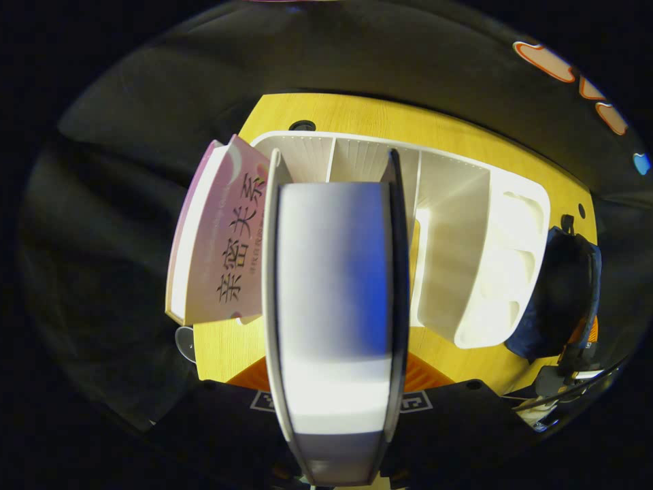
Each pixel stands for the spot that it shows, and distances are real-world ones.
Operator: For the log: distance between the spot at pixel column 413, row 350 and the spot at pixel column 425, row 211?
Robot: 0.292 metres.
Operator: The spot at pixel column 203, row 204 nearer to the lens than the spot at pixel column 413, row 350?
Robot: Yes.
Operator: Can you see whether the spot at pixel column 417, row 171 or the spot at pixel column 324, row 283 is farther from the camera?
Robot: The spot at pixel column 417, row 171.
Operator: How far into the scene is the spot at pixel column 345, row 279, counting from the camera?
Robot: 0.076 metres.
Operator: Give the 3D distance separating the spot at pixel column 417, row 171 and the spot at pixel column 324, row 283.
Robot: 0.187 metres.
